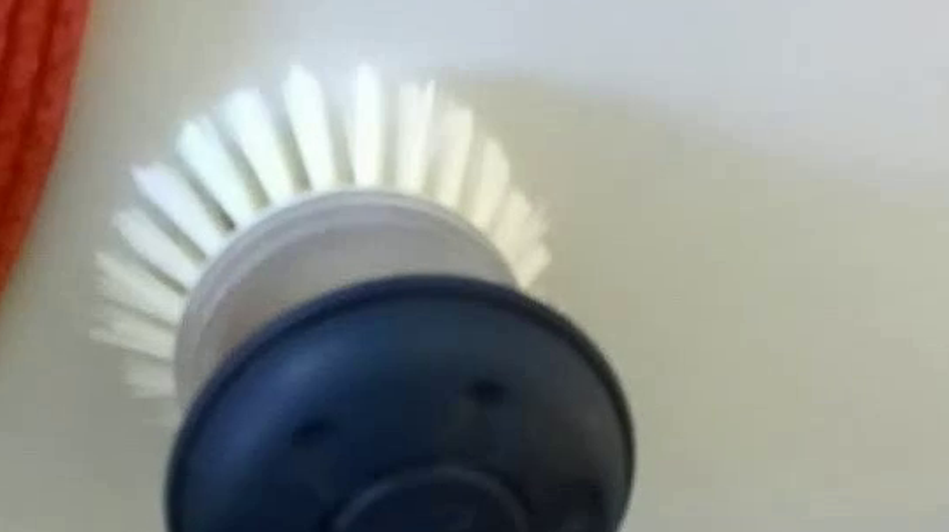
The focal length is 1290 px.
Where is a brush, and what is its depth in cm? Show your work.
Pixel: (359, 374)
Opposite edges: (165, 465), (536, 299)
Apparent span = √((536 − 165)² + (465 − 299)²) = 406 px
Physical span ≈ 4.6 cm
Distance = focal length × physical span / apparent span = 1290 × 4.6 / 406 = 14.6 cm
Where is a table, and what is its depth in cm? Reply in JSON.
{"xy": [833, 130], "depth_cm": 21.2}
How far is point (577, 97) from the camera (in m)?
0.204
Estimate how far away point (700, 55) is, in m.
0.203
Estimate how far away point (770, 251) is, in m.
0.222
